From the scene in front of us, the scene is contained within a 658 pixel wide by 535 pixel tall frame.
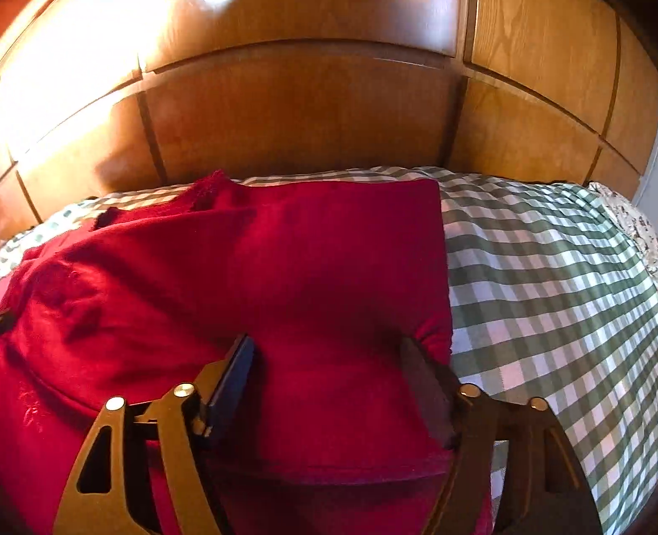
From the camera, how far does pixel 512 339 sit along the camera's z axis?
125 millimetres

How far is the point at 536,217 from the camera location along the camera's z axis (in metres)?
0.210

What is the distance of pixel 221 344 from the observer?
0.101 meters

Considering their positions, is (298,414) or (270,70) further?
(270,70)

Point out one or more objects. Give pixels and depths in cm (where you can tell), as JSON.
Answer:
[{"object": "wooden panelled headboard", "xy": [303, 109], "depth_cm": 25.9}, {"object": "bare cover", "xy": [538, 268], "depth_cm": 16.8}, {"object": "floral cloth", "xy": [634, 222]}]

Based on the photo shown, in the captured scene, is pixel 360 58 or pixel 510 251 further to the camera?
pixel 360 58

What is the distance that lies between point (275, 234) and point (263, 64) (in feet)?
0.761

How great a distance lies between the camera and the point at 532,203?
9.10 inches

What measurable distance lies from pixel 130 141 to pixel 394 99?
0.347m

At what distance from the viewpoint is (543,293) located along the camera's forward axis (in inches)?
5.99

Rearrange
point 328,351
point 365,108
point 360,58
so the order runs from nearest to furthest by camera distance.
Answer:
point 328,351
point 360,58
point 365,108

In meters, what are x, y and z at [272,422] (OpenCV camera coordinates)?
(-0.021, 0.057, 0.082)

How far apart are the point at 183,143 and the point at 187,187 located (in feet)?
0.224

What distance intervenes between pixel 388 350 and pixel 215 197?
15.3 centimetres

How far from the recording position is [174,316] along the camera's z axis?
0.103 m

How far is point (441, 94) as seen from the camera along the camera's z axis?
0.801 ft

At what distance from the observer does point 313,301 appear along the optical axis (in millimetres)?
107

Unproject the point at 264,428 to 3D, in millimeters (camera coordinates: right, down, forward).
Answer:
(-24, 59, 80)
